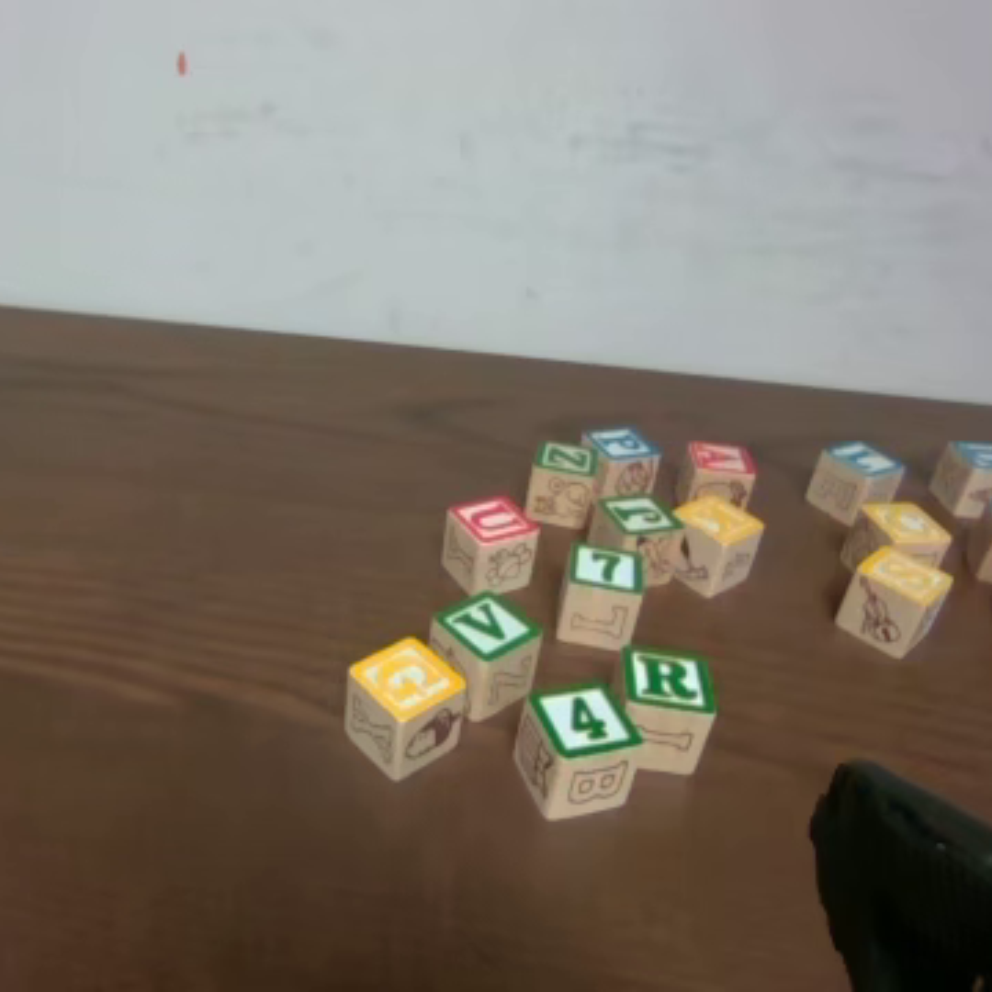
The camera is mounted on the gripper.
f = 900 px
**Does the yellow block near [406, 673] fit in 1.7 cm of space side to side?**
No

**What's the z-distance of the yellow block near [406, 673] from the camera?**
30.2 cm

